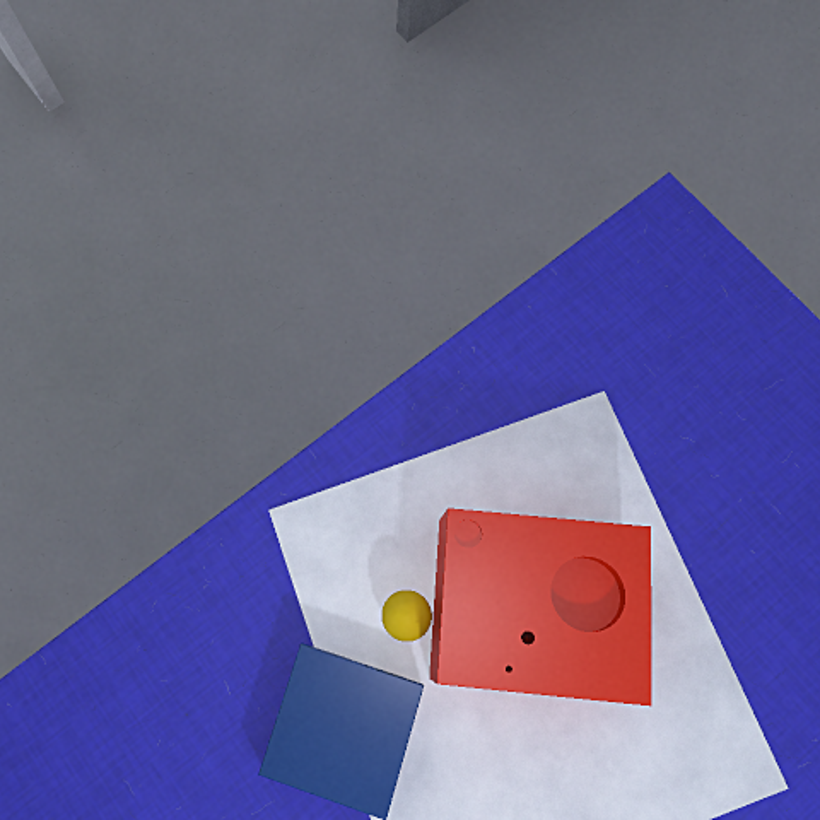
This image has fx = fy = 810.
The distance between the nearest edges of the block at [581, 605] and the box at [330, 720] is 0.7 centimetres.
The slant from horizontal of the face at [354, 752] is 0 deg.
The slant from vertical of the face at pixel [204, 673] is 90 deg.
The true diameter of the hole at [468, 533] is 2.1 centimetres.
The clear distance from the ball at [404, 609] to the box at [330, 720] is 2.6 centimetres.
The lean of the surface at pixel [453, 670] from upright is 90 deg.
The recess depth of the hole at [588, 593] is 1.3 centimetres.
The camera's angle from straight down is 16 deg.
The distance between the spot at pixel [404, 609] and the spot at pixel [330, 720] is 10.0 centimetres.
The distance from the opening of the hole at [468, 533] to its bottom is 0.3 centimetres.
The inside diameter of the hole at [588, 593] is 5.4 centimetres.
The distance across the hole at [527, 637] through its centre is 1.0 centimetres.
